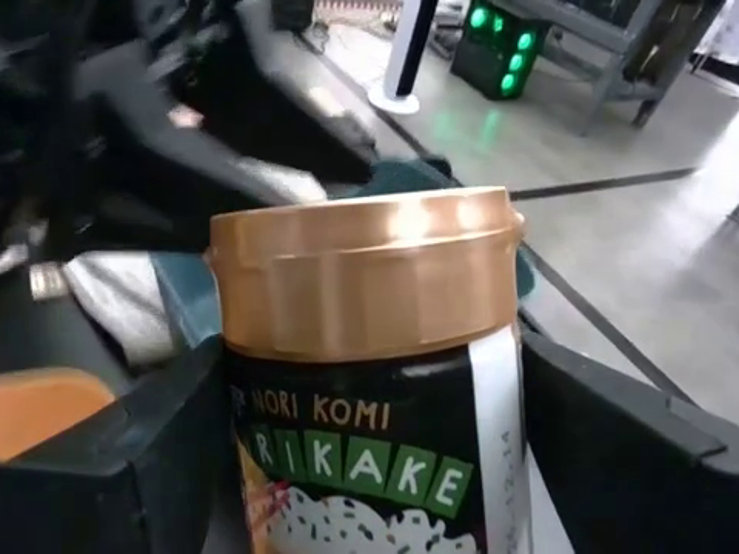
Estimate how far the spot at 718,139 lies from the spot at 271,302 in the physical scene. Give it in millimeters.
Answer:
Straight line: 4235 millimeters.
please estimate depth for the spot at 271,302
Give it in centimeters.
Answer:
The depth is 7.6 centimeters.
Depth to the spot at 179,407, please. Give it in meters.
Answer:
Around 0.071 meters.
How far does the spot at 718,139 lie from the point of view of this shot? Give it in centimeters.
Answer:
Its depth is about 351.2 centimeters.
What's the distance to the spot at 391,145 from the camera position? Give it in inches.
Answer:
Approximately 97.4 inches.
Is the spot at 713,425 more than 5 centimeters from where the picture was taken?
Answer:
Yes
